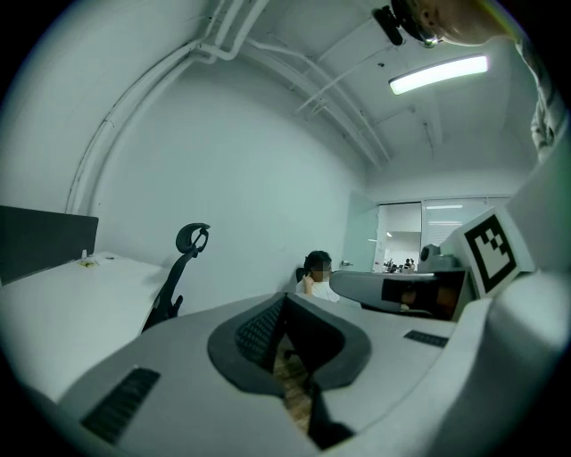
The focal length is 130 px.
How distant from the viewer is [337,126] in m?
2.15

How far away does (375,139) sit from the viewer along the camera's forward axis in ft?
6.75

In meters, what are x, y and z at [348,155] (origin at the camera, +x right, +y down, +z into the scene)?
(1.270, -1.453, 2.366)

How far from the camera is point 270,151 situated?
1405mm

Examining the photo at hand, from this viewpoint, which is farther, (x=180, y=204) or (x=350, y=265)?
(x=350, y=265)

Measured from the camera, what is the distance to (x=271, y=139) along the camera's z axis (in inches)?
55.32

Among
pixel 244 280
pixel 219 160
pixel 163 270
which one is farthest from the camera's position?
pixel 244 280

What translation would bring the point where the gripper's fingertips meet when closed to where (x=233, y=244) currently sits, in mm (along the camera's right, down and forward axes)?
(-486, 94, 1094)

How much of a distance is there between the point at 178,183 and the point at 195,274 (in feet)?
2.53

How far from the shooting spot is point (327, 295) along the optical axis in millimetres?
1169

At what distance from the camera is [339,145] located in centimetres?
220.6

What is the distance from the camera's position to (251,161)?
127.5 cm

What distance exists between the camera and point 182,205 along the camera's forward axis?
93.1cm

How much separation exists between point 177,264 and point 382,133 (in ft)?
11.39

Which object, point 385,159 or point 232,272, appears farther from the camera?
point 385,159

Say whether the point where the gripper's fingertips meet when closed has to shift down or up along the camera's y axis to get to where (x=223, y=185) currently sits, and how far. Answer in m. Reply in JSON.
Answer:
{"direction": "up", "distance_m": 0.443}

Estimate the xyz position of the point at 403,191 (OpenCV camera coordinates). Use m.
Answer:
(2.386, -0.741, 2.147)

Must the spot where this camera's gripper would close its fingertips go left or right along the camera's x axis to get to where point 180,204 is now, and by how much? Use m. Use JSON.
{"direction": "left", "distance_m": 0.845}

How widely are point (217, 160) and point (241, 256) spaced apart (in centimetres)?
93.1

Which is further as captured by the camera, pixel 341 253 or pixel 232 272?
pixel 341 253

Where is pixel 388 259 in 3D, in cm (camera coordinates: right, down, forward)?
(354.2, 106.1, 389.5)

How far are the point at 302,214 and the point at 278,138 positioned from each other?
98.6 centimetres

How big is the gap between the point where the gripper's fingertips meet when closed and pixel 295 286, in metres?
1.70

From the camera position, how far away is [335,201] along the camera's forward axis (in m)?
2.09

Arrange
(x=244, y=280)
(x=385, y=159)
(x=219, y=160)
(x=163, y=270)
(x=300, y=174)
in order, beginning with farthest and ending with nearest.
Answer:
1. (x=385, y=159)
2. (x=300, y=174)
3. (x=244, y=280)
4. (x=219, y=160)
5. (x=163, y=270)

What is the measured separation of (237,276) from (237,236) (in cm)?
39.3

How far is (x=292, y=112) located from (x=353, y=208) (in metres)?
1.88
